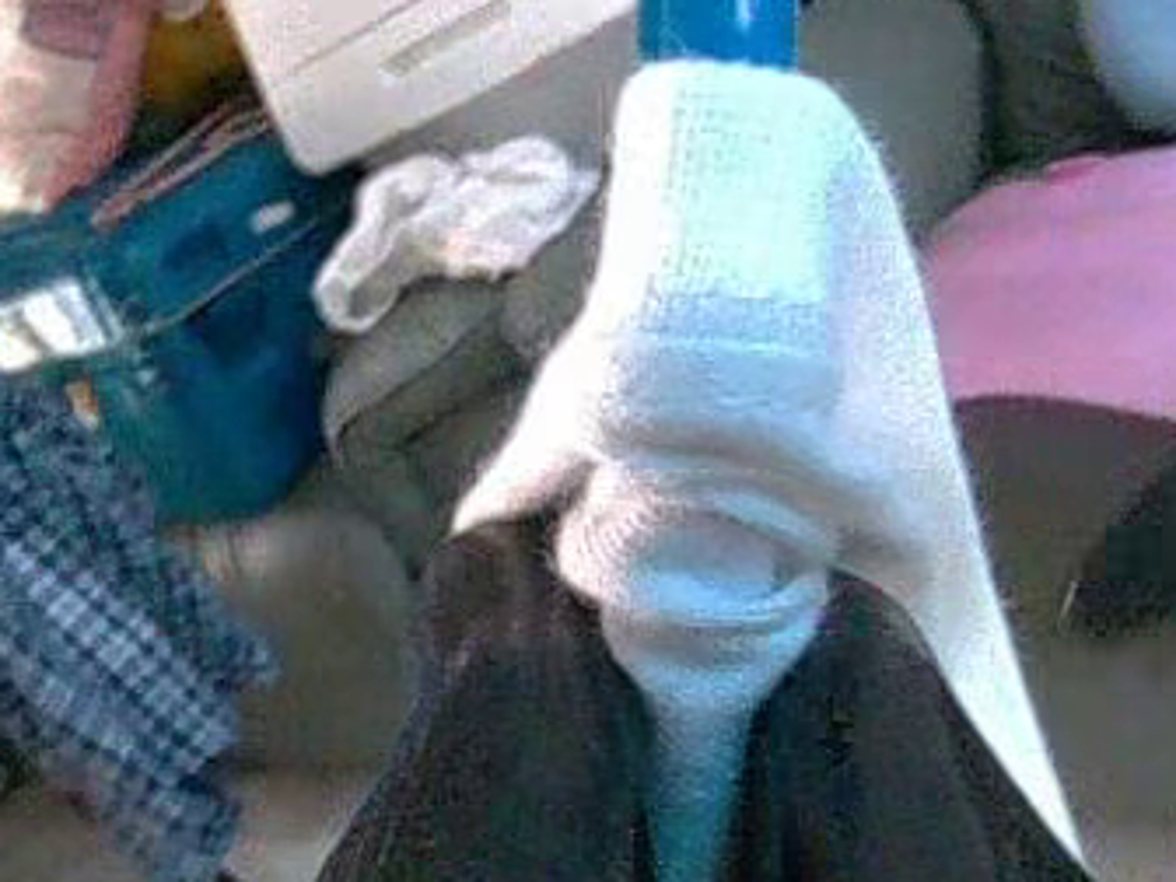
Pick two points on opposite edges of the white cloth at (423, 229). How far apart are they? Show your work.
True size ≈ 21.3 cm
Edges: (324, 268), (582, 168)
Apparent size = √((582 − 324)² + (268 − 168)²) = 277 px
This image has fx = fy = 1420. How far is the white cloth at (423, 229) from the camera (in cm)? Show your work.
Depth = focal length × true size / apparent size = 1420 × 21.3 / 277 = 109.2 cm
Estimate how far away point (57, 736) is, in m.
0.80
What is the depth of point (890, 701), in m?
0.07
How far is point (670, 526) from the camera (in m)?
0.07
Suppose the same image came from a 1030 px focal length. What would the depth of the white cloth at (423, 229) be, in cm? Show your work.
Depth = focal length × true size / apparent size = 1030 × 21.3 / 277 = 79.2 cm
